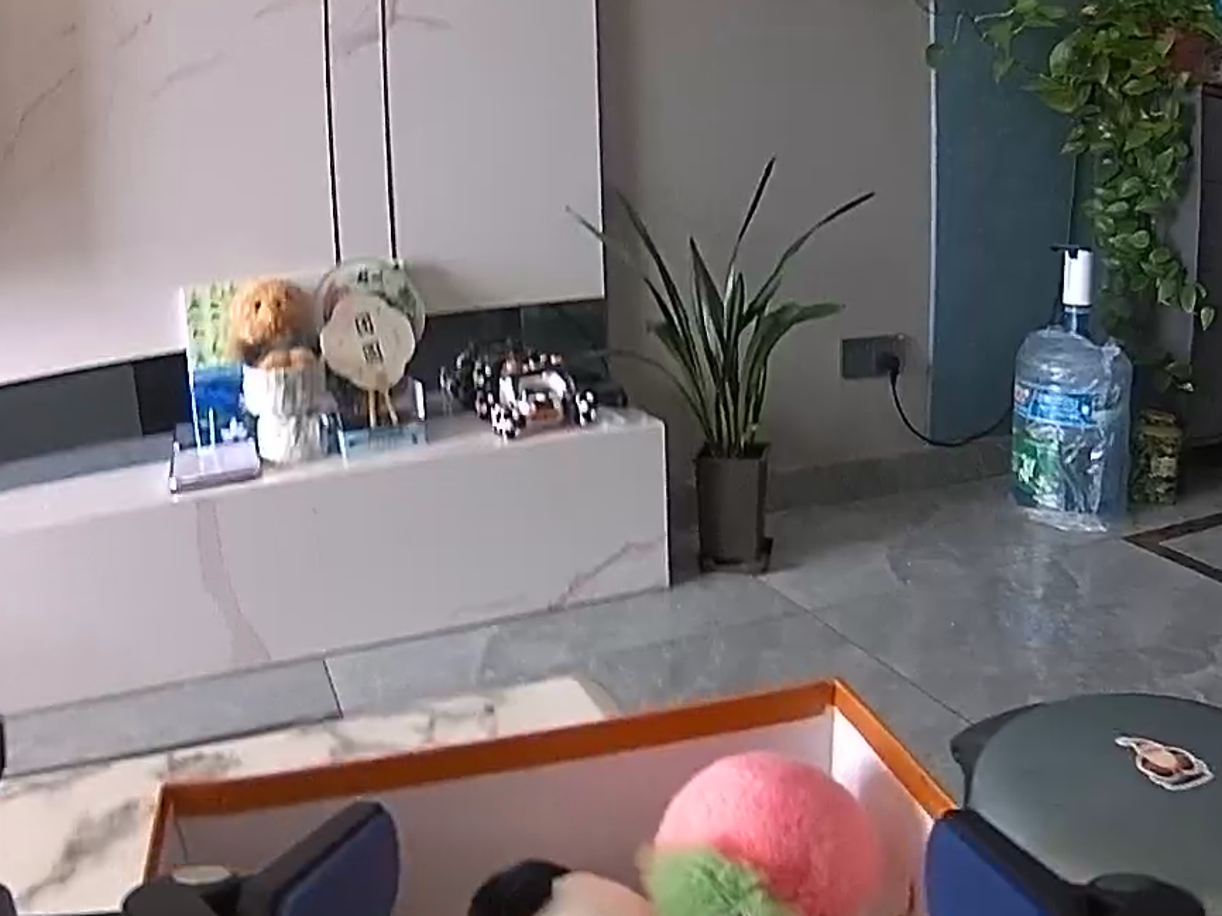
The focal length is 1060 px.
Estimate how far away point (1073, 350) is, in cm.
206.4
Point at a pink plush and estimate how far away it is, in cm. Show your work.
Position in the image: (773, 816)
Opposite edges: (685, 784), (879, 876)
Size in pixels = √((879 − 685)² + (876 − 784)²) = 215 px
Physical size ≈ 7.9 cm
Distance = focal length × physical size ÷ size in pixels = 1060 × 7.9 ÷ 215 = 38.9 cm
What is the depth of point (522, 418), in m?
1.735
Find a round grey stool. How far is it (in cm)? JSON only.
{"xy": [1111, 784], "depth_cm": 56.0}
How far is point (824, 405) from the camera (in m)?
2.222
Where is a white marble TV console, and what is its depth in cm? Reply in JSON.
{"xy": [52, 593], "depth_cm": 142.9}
